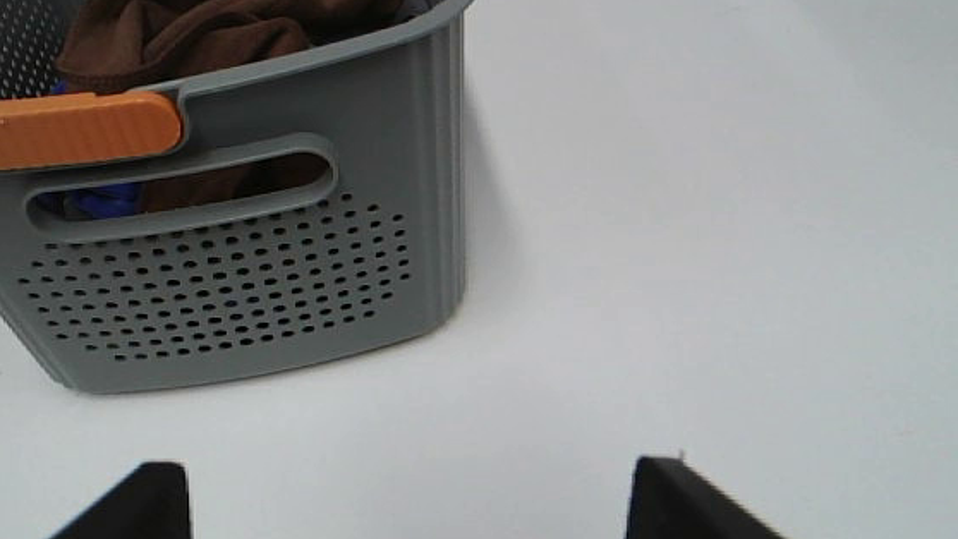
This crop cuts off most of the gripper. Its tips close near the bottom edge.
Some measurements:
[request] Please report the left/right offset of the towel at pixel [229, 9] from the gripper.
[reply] 8.2 cm to the left.
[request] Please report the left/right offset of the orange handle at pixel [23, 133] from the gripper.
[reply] 12.7 cm to the left.
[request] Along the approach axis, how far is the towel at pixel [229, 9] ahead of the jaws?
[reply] ~34.4 cm.
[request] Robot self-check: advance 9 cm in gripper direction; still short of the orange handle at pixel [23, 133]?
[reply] Yes.
